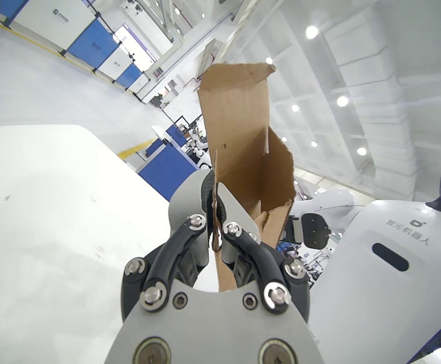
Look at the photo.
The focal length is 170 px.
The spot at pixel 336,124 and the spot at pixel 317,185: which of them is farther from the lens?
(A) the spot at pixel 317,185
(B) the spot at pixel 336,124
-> (A)
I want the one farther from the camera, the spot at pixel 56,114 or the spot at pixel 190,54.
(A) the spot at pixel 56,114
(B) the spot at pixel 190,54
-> (B)
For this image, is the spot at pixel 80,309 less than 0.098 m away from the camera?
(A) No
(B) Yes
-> (A)
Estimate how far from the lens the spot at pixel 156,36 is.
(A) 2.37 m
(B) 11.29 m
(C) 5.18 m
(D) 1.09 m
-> (C)
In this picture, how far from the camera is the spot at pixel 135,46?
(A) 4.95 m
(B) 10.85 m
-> (A)
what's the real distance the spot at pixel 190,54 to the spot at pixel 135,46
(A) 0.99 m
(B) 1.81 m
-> (B)
